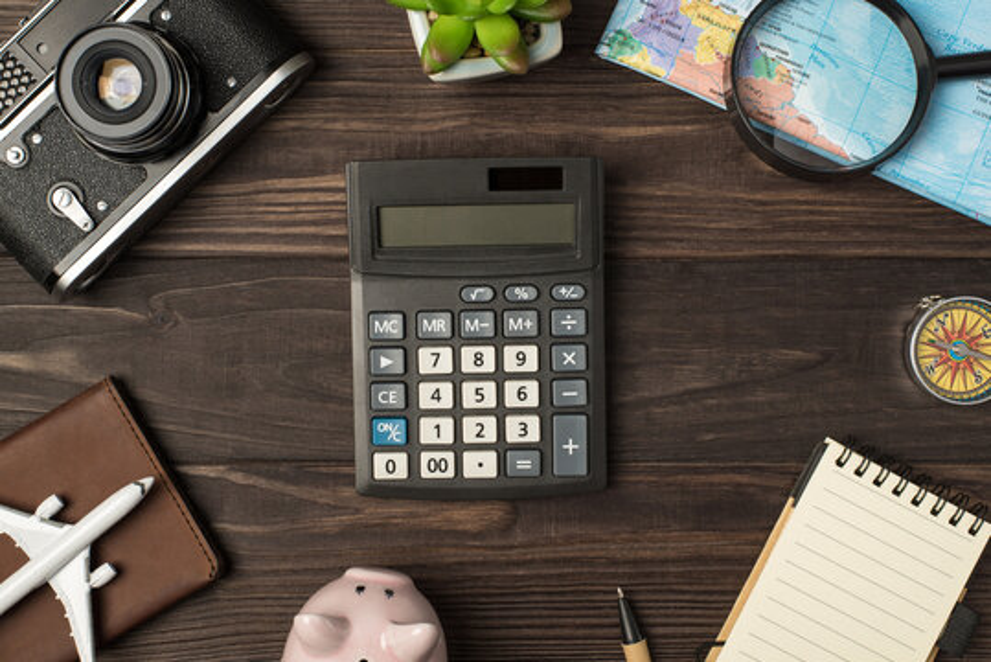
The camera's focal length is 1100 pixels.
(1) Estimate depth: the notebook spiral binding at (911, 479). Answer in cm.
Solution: 45.6 cm
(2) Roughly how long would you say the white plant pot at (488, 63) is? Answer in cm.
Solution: 5.6 cm
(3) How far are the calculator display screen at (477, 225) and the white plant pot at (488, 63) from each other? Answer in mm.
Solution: 63 mm
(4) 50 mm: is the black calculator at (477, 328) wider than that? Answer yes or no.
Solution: yes
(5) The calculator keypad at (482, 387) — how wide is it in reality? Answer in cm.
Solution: 9.0 cm
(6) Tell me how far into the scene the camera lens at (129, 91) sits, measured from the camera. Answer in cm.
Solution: 42.1 cm
